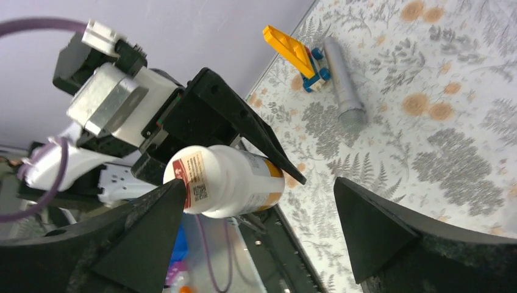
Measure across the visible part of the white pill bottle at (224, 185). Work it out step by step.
True size: about 4.6 cm
Edges: (224, 145), (224, 217)
Size in pixels = 217 - 145 = 72 px
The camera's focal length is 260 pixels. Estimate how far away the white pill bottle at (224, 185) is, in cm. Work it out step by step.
Depth = focal length * true size / size in pixels = 260 * 4.6 / 72 = 16.6 cm
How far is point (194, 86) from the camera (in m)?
0.20
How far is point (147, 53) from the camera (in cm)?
66.4
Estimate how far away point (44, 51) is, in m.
0.57
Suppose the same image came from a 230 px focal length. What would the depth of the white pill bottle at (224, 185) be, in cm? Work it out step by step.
Depth = focal length * true size / size in pixels = 230 * 4.6 / 72 = 14.7 cm
